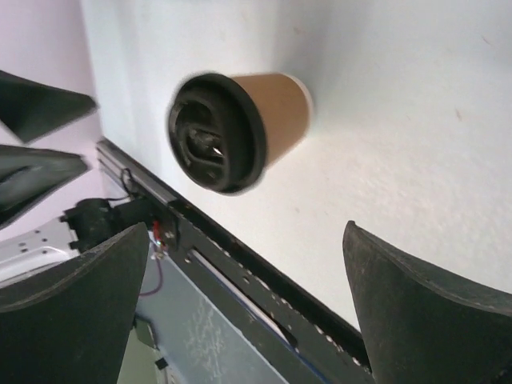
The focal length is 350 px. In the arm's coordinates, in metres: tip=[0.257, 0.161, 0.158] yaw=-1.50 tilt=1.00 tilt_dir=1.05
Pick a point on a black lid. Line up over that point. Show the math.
Black lid: at (216, 130)
Spot straight below the gripper: (416, 164)
Gap right in the picture ≈ -0.086 m
Gap up in the picture ≈ 0.023 m
Picture right, in the arm's axes = (cos(yaw), sin(yaw)) = (cos(-1.50), sin(-1.50)) = (0.071, -0.997)
Picture up, in the arm's axes = (-sin(yaw), cos(yaw)) = (0.997, 0.071)
Move = gap right × picture right + gap up × picture up = -0.086 × (0.071, -0.997) + 0.023 × (0.997, 0.071) = (0.017, 0.087) m
New position = tip + move = (0.257, 0.161) + (0.017, 0.087) = (0.274, 0.248) m
Distance to move = √(0.017² + 0.087²) = 0.089 m
Already lined up (within 0.02 m)? 0.089 ≥ 0.02, so no
